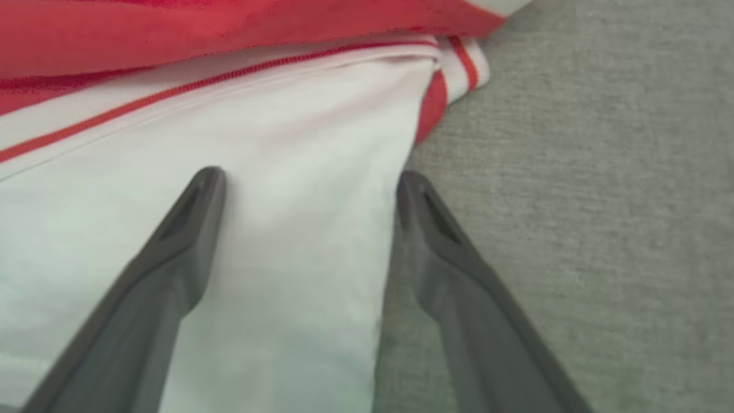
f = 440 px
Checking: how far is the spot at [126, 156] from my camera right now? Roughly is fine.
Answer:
I'd estimate 0.11 metres.
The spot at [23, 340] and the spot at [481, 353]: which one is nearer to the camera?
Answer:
The spot at [481, 353] is in front.
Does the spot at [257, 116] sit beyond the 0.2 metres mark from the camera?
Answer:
nope
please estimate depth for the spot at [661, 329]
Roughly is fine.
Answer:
0.10 metres from the camera.
